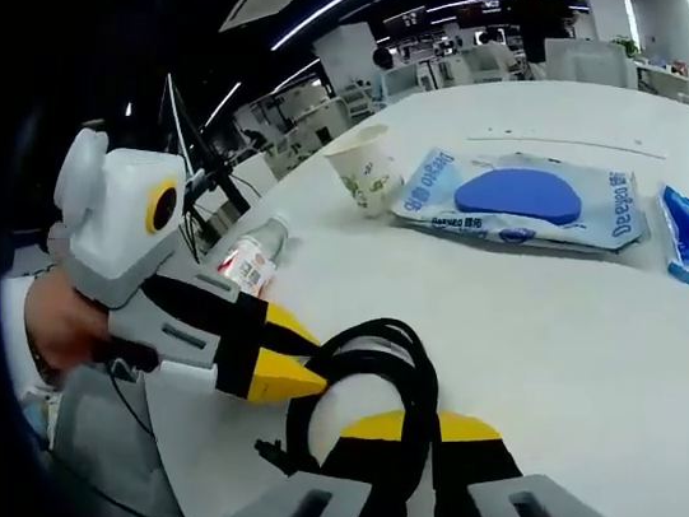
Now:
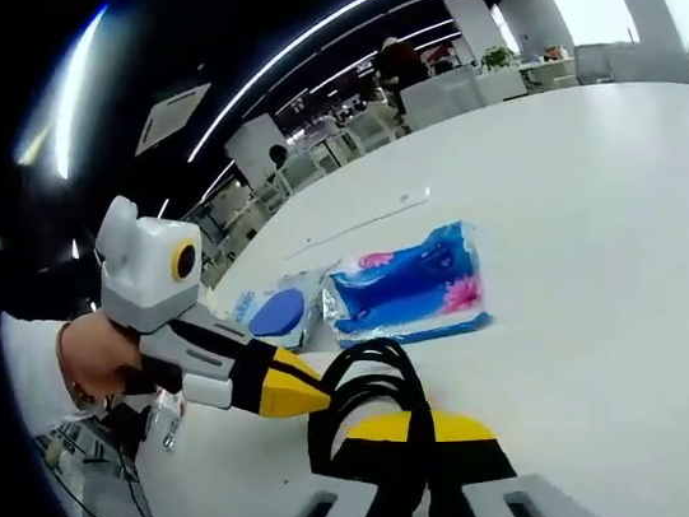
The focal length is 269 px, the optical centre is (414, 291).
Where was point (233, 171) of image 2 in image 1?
[316, 69]
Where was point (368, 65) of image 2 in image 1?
[496, 4]
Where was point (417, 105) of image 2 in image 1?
[557, 58]
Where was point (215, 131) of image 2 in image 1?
[308, 26]
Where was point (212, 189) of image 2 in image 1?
[288, 82]
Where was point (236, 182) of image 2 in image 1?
[315, 81]
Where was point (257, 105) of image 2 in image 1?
[359, 11]
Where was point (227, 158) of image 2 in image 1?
[312, 55]
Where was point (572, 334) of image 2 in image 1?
out of view
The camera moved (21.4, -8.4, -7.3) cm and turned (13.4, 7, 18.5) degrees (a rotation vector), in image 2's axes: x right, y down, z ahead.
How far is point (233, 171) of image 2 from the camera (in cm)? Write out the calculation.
Match in image 1: (316, 69)
Lens distortion: too large to triangulate
Estimated depth ~ 421.9 cm
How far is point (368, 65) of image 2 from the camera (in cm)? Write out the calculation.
Match in image 1: (496, 4)
Lens distortion: too large to triangulate
Estimated depth ~ 229.9 cm
